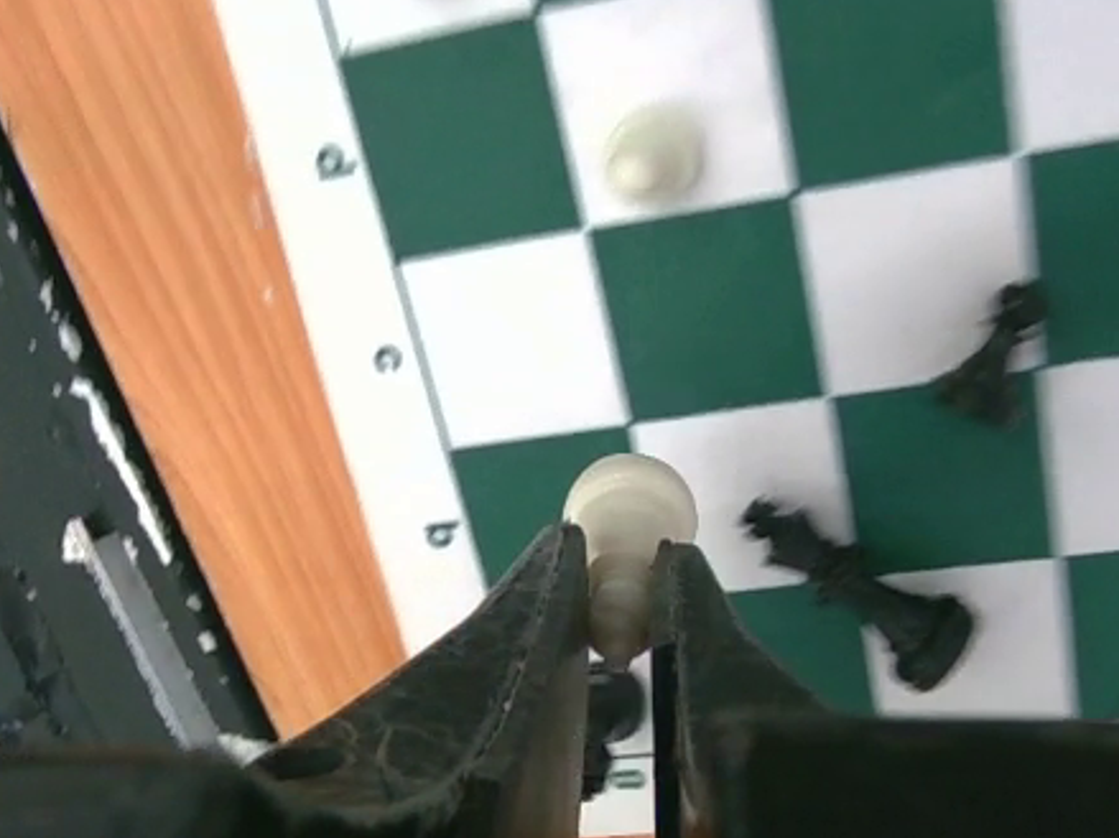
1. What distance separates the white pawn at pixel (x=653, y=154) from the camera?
18.6 centimeters
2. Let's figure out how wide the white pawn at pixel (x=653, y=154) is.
1.6 centimeters
